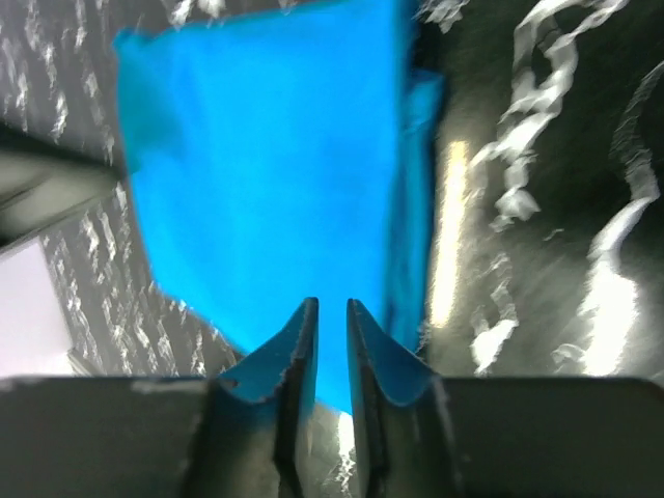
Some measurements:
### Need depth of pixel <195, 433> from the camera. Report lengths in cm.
Close to 3.4 centimeters.

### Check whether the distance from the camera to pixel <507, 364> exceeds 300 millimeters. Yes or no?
No

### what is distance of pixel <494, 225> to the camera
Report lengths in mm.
Its depth is about 175 millimeters.

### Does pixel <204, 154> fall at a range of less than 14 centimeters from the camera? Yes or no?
No

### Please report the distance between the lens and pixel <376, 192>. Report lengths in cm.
Somewhere near 18.2 centimeters.

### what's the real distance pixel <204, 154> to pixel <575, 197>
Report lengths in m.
The distance is about 0.199 meters.

